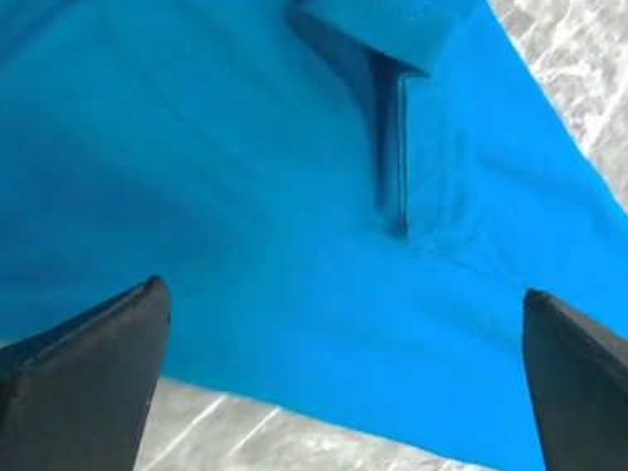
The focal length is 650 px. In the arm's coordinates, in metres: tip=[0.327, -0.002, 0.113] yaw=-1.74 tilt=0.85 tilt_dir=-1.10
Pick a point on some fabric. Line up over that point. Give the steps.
Fabric: pixel (202, 53)
Spot straight below the gripper: (153, 186)
Offset right in the picture ≈ 0.021 m
Offset up in the picture ≈ 0.041 m
Picture right, in the arm's axes = (cos(yaw), sin(yaw)) = (cos(-1.74), sin(-1.74)) = (-0.168, -0.986)
Picture up, in the arm's axes = (-sin(yaw), cos(yaw)) = (0.986, -0.168)
Move = offset right × picture right + offset up × picture up = 0.021 × (-0.168, -0.986) + 0.041 × (0.986, -0.168) = (0.037, -0.028) m
New position = tip + move = (0.327, -0.002) + (0.037, -0.028) = (0.364, -0.030) m
Distance to move = √(0.037² + (-0.028)²) = 0.046 m
Lined up already (within 0.02 m)? 0.046 ≥ 0.02, so no
